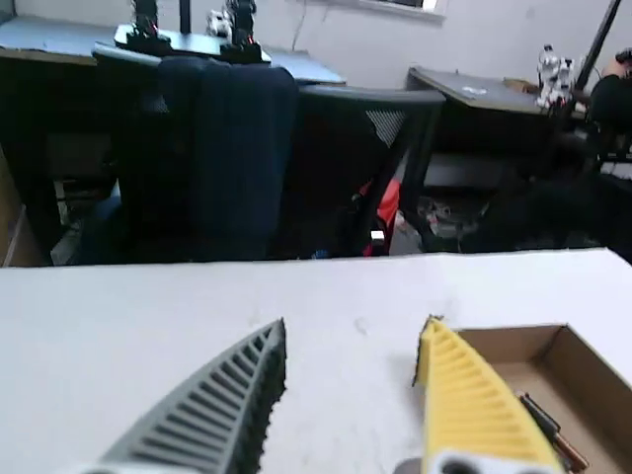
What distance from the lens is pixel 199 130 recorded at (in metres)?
0.639

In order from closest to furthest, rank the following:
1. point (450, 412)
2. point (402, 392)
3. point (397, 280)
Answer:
point (450, 412), point (402, 392), point (397, 280)

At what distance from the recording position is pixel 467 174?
101.71 inches

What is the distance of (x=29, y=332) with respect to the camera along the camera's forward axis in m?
0.420

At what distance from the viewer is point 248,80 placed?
60.5cm

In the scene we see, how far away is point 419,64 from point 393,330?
224.0cm

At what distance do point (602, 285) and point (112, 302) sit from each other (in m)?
0.637

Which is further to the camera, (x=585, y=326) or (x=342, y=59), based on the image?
(x=342, y=59)

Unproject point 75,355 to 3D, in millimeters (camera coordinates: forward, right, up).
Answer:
(401, -217, -104)

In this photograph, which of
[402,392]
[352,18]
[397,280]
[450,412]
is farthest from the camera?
[352,18]

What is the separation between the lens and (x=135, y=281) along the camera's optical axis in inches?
19.52

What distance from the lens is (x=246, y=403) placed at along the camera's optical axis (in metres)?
0.091

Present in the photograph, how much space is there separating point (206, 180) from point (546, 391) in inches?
20.55

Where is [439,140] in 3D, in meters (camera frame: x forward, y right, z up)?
(2.472, 0.675, 0.545)

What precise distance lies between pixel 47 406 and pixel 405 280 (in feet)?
1.296

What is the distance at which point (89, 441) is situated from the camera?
33.1 centimetres

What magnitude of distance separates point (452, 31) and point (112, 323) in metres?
2.433

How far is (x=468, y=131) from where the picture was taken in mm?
2456

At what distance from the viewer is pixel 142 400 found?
0.369 metres

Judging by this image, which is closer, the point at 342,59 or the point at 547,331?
the point at 547,331

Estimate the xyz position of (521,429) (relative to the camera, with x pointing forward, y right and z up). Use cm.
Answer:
(7.8, 3.6, -3.3)

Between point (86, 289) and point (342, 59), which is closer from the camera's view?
point (86, 289)

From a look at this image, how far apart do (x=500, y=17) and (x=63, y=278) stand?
2565 mm
